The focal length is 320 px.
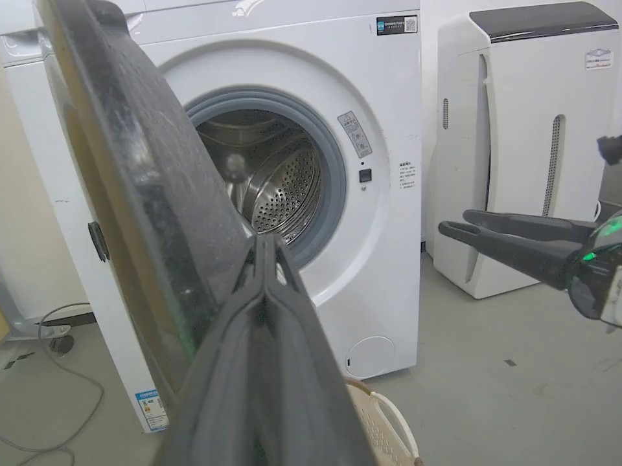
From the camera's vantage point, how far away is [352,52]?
471mm

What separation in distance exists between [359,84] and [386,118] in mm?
69

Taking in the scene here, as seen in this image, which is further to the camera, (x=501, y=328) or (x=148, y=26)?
(x=501, y=328)

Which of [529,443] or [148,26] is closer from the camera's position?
[148,26]

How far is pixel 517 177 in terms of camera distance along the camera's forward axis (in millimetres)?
819

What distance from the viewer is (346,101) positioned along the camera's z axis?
1.659 feet

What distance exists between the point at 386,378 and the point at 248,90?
676mm

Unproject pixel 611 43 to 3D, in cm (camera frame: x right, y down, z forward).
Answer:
(67.3, -42.4, 73.0)

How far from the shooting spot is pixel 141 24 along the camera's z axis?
1.292ft

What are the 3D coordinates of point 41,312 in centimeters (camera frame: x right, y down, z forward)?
(-92.4, 27.9, 97.2)

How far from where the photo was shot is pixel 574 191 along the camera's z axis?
0.885m

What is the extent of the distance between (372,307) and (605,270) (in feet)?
1.625

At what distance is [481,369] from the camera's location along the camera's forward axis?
75.5cm

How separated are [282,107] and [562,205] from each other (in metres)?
0.827

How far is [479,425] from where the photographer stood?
2.083 ft

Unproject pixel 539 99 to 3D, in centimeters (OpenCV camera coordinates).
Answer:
(51.8, -30.4, 75.7)

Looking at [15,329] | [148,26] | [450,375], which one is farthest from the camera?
[15,329]

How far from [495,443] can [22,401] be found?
1111 mm

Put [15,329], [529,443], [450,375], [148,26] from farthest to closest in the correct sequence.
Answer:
[15,329] > [450,375] > [529,443] > [148,26]

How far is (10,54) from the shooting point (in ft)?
1.171

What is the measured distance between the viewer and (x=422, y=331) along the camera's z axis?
34.93 inches

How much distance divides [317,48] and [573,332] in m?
0.885

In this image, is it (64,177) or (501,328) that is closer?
(64,177)
